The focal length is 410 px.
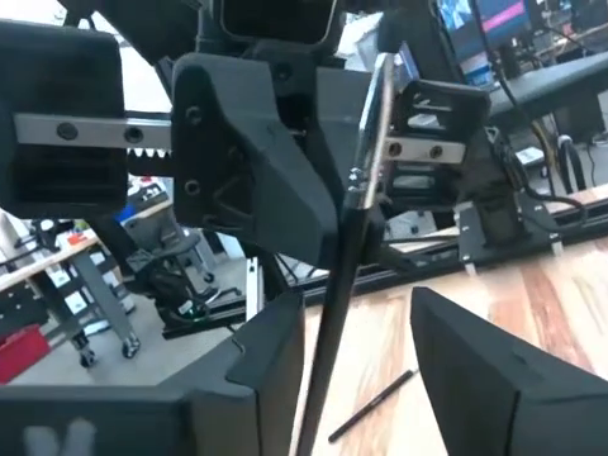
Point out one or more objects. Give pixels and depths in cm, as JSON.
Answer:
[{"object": "brush", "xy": [343, 253], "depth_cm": 9.8}]

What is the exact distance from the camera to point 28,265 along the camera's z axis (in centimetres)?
338.4

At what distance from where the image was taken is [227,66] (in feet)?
0.437

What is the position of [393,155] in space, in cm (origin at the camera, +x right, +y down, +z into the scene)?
(4.0, -3.2, 18.1)

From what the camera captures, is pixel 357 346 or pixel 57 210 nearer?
pixel 57 210

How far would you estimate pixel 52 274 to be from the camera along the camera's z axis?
359.5 cm

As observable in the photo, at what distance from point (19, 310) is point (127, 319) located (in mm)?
810

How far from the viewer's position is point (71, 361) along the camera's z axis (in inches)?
131.65

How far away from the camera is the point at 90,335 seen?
3.769 meters

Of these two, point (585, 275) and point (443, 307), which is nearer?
point (443, 307)

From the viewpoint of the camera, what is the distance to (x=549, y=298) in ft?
1.381

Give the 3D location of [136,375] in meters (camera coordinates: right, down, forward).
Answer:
(-1.136, 1.002, 2.813)

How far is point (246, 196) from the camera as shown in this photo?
0.137 metres

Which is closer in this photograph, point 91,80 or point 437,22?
point 91,80

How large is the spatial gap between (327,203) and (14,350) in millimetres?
3581

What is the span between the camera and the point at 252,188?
0.126 meters

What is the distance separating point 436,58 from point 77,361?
3.743 m

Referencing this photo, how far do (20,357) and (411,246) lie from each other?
3258 mm
